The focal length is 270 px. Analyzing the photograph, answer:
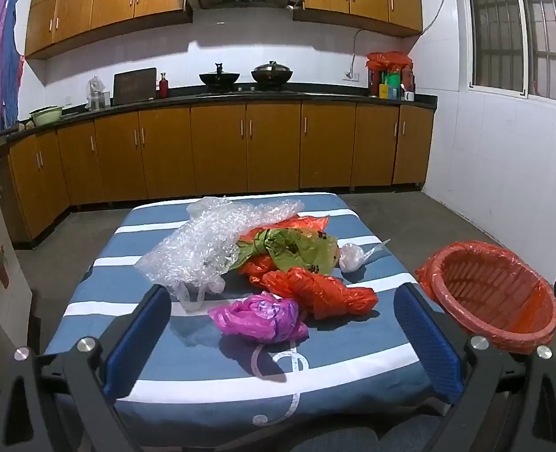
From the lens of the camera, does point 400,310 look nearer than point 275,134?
Yes

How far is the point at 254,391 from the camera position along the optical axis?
23.7cm

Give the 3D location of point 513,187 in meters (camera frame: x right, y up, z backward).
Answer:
(1.460, 0.216, -1.183)

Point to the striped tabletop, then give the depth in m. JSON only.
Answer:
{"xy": [206, 369], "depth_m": 0.259}

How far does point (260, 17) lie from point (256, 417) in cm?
252.8

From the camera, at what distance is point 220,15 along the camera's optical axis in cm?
174.3

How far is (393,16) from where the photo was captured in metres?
1.594

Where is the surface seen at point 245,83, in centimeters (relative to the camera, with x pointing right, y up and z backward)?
(-27.3, 117.1, -200.0)

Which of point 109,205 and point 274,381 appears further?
point 109,205

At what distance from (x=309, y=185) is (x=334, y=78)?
3.506 feet

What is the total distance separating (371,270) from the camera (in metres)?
0.420

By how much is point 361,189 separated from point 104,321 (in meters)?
2.134

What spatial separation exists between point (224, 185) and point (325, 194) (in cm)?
128.5

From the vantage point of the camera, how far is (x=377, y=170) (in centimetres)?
202.0

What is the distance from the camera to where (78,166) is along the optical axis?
1611 mm

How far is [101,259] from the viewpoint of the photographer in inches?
17.12

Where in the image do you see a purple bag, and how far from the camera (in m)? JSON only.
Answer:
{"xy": [259, 316], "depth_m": 0.270}

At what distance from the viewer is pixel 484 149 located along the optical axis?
4.591 ft

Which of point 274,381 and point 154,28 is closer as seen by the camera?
point 274,381
